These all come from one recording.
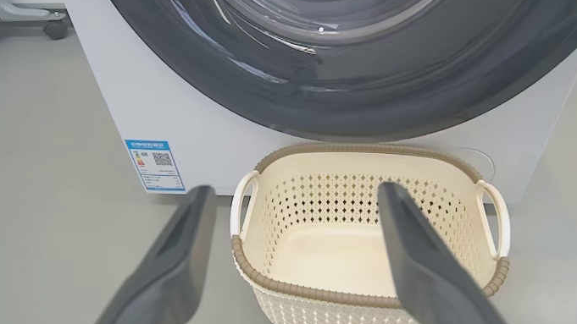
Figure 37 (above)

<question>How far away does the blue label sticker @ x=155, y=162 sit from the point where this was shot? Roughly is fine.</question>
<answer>59 centimeters</answer>
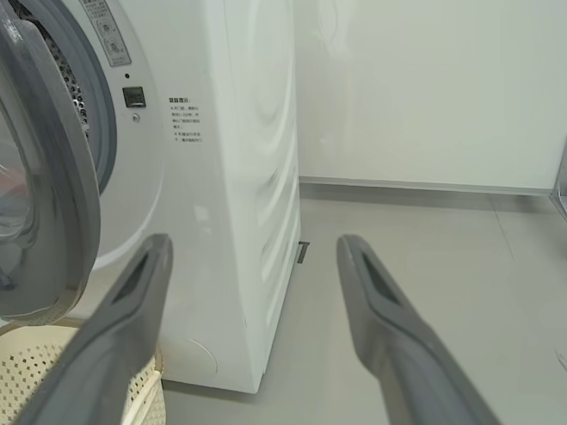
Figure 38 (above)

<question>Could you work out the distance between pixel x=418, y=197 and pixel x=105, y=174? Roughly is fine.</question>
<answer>86 centimeters</answer>
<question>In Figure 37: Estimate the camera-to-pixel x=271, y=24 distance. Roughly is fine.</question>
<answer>42 centimeters</answer>
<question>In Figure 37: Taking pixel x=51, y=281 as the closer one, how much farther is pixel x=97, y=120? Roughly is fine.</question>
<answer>22 centimeters</answer>
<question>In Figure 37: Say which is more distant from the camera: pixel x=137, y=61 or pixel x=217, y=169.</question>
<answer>Pixel x=217, y=169</answer>
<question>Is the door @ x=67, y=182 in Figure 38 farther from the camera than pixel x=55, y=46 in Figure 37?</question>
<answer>No</answer>
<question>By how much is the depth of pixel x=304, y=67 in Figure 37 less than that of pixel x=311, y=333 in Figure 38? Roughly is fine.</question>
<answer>30 centimeters</answer>
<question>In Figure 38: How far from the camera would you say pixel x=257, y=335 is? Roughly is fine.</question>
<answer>59 centimeters</answer>
